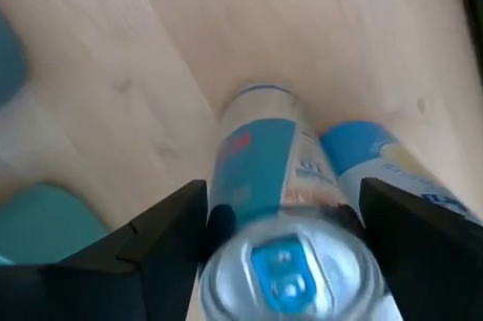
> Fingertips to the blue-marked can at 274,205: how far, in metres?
Approximately 0.021 metres.
